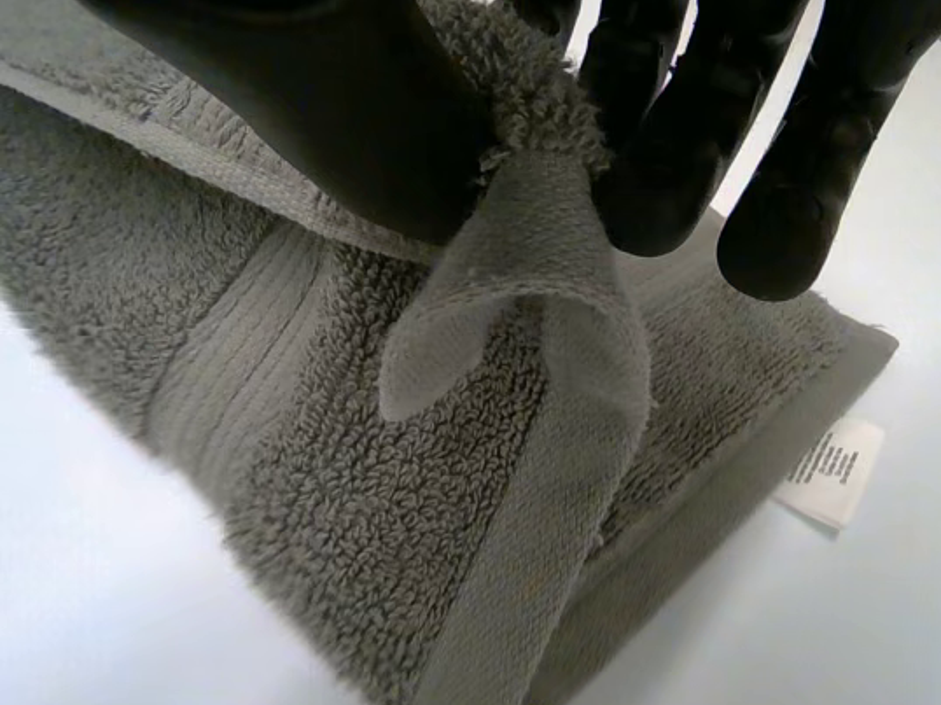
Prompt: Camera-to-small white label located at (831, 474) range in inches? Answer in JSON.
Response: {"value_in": 8.9}

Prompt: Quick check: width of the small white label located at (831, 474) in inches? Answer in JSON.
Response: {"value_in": 0.9}

